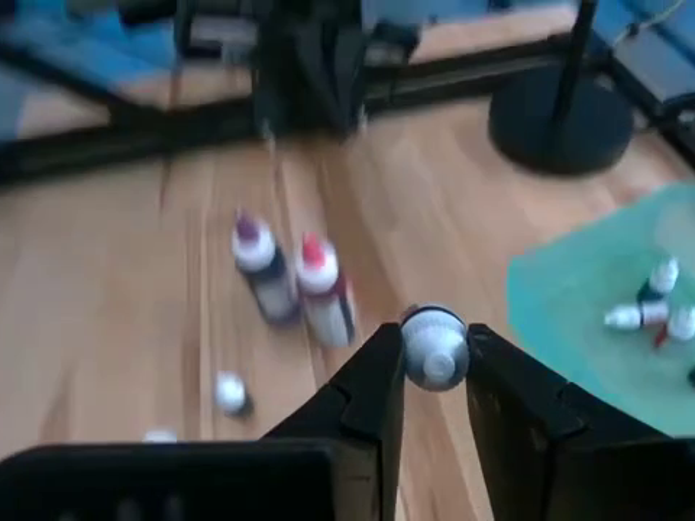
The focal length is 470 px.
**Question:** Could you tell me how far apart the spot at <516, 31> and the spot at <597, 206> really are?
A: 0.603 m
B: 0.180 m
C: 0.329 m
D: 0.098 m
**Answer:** C

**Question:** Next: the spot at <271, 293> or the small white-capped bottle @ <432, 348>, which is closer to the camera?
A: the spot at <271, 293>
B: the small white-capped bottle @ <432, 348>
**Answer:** B

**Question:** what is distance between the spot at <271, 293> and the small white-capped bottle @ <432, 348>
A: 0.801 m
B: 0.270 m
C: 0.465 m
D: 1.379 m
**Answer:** B

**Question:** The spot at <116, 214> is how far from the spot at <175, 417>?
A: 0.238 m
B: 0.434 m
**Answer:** A

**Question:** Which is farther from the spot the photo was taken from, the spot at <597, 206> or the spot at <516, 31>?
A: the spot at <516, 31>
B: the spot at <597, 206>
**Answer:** A

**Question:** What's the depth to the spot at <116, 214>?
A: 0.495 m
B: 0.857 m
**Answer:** A

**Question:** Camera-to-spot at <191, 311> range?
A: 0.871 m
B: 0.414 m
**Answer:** B

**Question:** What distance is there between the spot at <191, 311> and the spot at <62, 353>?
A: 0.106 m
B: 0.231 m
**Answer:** A

